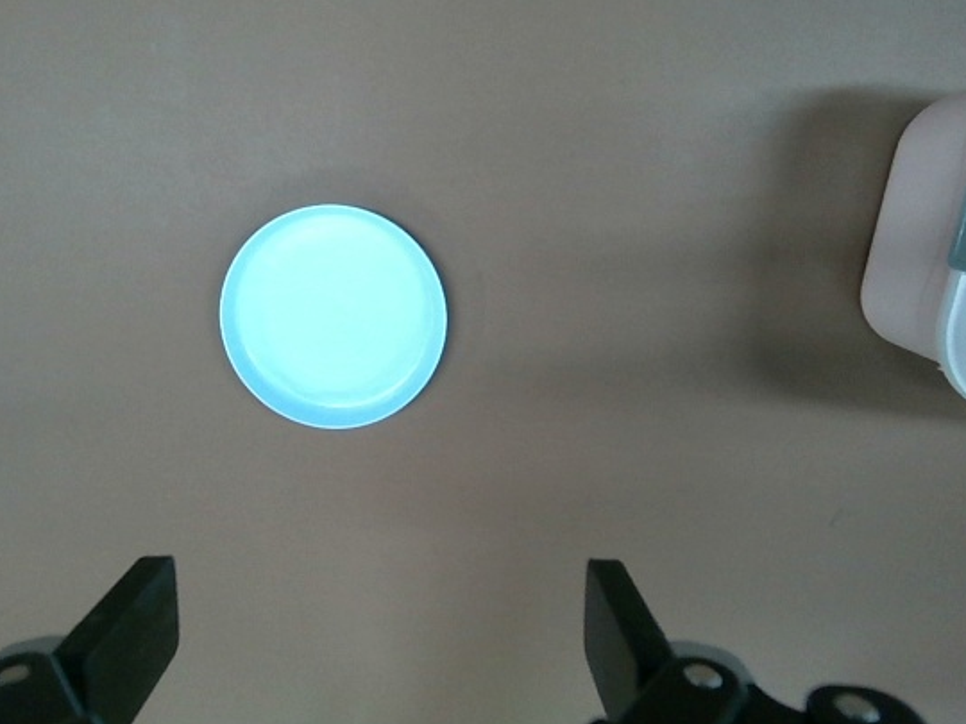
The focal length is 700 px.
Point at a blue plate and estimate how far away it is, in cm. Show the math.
Location: (333, 303)
Edges: (220, 317), (446, 317)
Size in the image = 446 - 220 = 226 px
Real size ~ 18.7 cm
Distance from the camera = focal length * real size / size in the image = 700 * 18.7 / 226 = 57.9 cm
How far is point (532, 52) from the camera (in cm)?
53.9
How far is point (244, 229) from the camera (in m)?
0.574
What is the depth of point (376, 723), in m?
0.667
